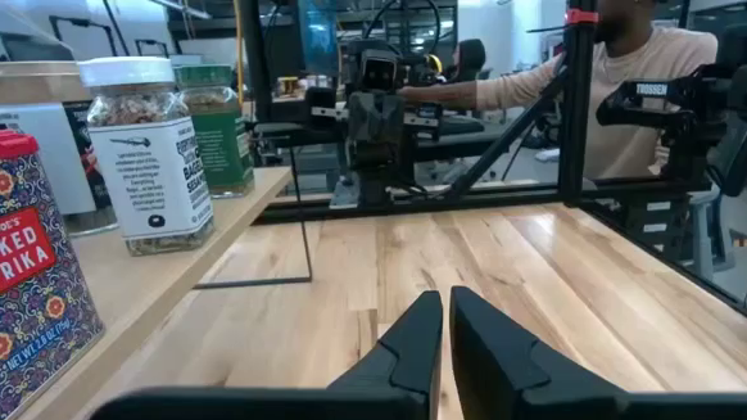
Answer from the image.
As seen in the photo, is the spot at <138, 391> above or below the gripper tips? below
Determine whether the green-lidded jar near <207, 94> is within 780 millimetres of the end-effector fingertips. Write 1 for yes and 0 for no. 1
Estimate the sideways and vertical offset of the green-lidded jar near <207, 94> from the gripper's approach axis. 186 millimetres to the left and 48 millimetres up
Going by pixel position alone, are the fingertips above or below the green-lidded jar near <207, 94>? below
